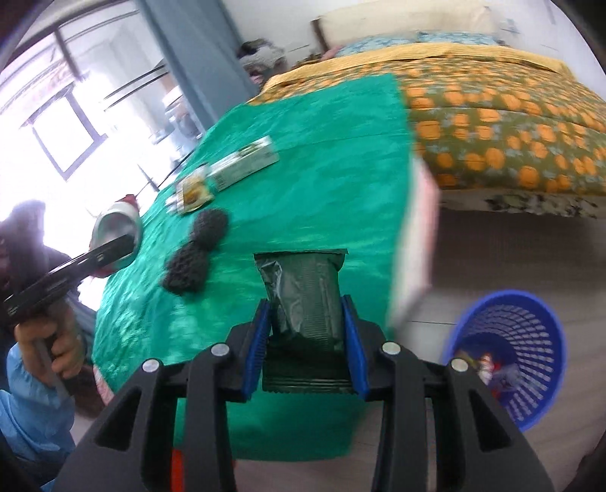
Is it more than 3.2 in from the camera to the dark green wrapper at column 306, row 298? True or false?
True
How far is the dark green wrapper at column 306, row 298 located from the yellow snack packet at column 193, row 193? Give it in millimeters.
361 mm
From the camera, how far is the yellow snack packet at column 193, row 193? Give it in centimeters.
38.1 cm
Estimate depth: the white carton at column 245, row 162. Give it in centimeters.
37.4 cm
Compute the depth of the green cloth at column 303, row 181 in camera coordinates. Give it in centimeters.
31.1 cm
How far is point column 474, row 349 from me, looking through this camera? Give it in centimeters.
40.5 cm
